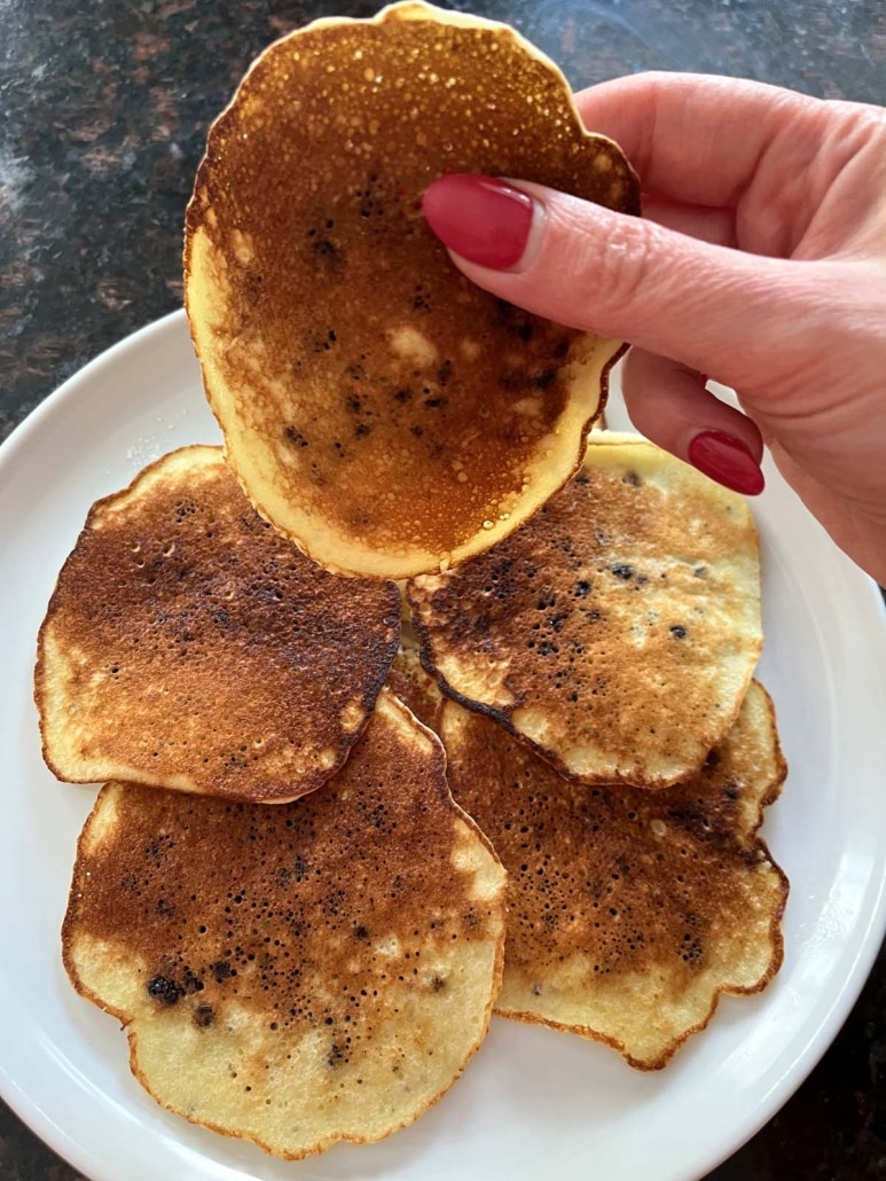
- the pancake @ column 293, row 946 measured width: 9.3 centimeters.
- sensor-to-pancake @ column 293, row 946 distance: 27.3 centimeters.
